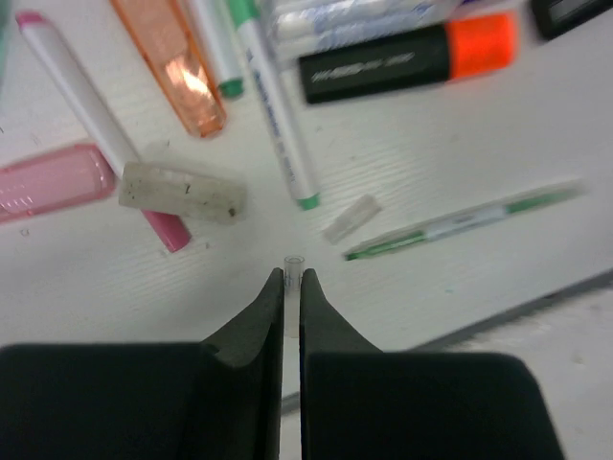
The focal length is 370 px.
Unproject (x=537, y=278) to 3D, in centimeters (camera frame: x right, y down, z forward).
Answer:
(14.0, 2.8, 23.0)

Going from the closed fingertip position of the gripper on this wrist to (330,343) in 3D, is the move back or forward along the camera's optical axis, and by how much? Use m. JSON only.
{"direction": "back", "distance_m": 0.071}

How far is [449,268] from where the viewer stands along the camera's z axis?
0.221 metres

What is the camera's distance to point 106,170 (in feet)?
0.580

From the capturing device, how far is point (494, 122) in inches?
7.97

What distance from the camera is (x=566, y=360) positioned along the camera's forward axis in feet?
0.796

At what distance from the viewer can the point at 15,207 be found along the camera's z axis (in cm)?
17.3

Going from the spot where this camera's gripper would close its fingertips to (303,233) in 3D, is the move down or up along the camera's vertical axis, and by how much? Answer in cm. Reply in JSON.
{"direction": "up", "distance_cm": 2.4}

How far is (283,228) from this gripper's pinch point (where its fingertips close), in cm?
6.1

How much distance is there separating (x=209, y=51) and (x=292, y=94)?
0.141 feet

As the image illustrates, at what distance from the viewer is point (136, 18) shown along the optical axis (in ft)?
0.522

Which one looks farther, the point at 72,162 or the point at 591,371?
the point at 591,371

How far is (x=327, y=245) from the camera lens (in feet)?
0.683

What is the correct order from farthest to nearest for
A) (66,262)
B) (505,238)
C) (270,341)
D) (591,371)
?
(591,371), (505,238), (66,262), (270,341)

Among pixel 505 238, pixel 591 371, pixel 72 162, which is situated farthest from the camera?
pixel 591 371

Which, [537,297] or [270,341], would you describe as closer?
[270,341]

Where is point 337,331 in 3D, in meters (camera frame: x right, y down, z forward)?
(0.006, 0.023, 0.086)

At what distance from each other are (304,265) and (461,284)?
9.7cm

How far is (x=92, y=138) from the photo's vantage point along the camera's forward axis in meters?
0.174

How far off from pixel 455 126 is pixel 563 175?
0.244ft

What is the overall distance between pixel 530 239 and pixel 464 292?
51mm

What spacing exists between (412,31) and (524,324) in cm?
18.5

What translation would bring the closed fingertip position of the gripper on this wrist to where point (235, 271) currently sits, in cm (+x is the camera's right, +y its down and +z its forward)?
(-3.4, -0.3, 5.7)

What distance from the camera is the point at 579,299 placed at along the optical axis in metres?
0.234

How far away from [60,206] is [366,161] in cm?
15.4

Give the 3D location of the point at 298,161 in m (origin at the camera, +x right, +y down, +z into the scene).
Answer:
(-0.007, -0.035, 0.185)

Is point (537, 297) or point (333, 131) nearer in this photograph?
point (333, 131)
